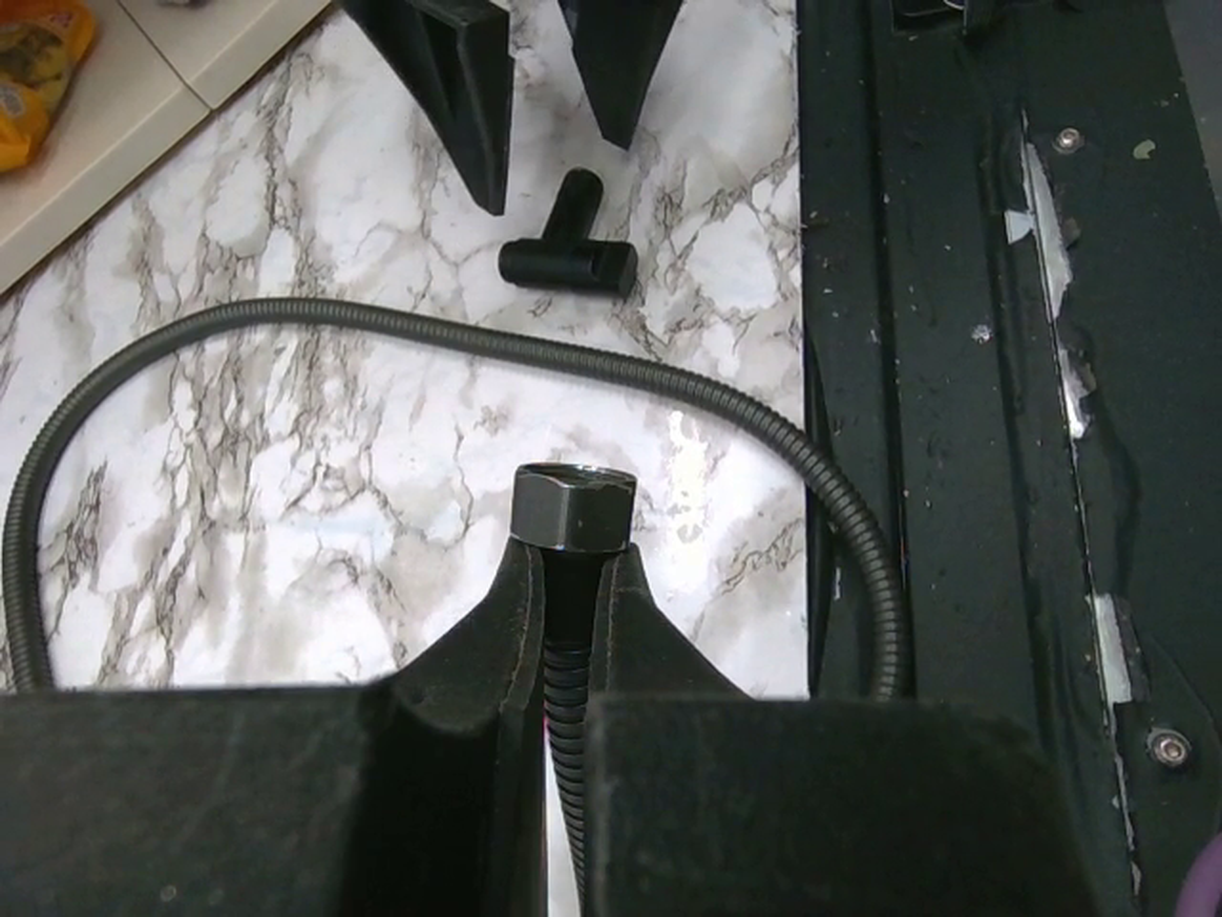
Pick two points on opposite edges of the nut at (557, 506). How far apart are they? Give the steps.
True size ≈ 2.1 cm
Opposite edges: (514, 502), (630, 514)
Apparent size = √((630 - 514)² + (514 - 502)²) = 117 px
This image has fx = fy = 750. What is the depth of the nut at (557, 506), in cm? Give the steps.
Depth = focal length · true size / apparent size = 750 · 2.1 / 117 = 13.5 cm
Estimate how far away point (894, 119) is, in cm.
34.6
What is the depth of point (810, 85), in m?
0.366
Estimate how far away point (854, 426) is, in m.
0.303
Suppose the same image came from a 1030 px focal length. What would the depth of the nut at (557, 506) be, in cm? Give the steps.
Depth = focal length · true size / apparent size = 1030 · 2.1 / 117 = 18.5 cm
